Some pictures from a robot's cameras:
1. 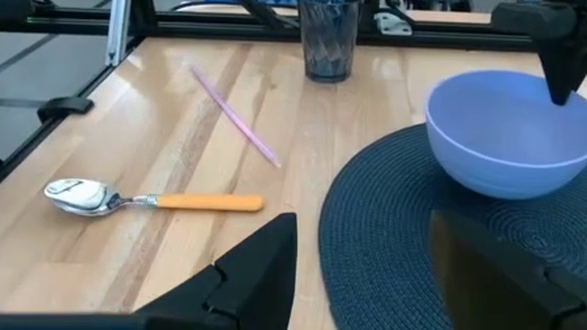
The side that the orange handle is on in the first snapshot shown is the left.
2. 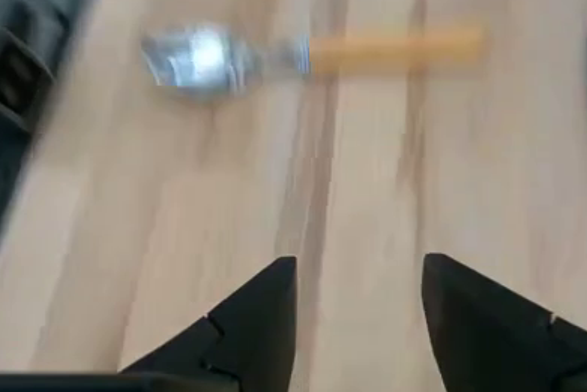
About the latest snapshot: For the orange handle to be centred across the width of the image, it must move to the left.
